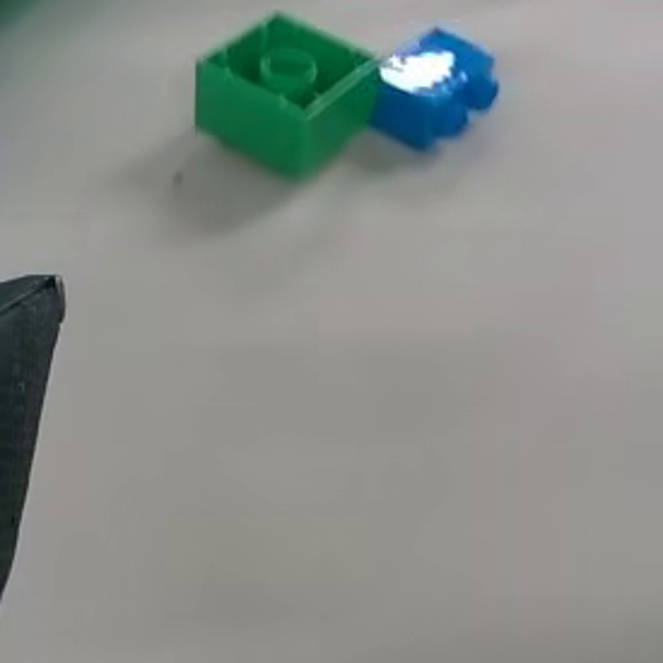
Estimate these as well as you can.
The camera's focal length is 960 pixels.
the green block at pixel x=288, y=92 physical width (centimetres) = 4.1
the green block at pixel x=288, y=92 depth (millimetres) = 220
